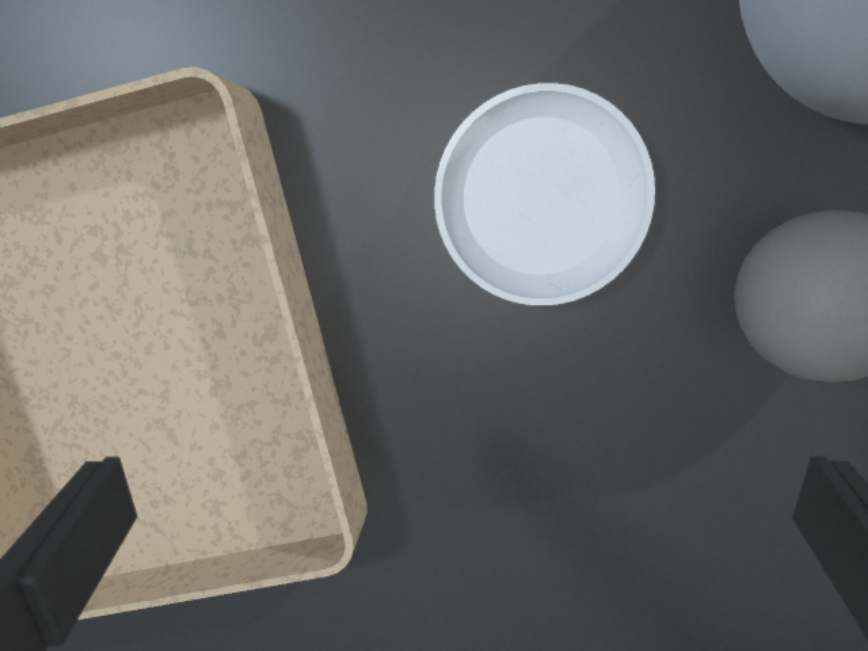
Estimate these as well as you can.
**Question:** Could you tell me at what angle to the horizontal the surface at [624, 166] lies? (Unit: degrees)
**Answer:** 44 deg

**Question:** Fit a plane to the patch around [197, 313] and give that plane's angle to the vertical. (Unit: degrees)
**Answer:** 90 deg

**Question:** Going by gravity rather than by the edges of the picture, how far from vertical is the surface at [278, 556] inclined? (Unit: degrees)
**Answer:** 0 deg

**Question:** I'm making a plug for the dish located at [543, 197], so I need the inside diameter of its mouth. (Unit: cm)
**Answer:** 5 centimetres

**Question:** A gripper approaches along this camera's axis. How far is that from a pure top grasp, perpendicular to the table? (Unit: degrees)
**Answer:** 12 deg

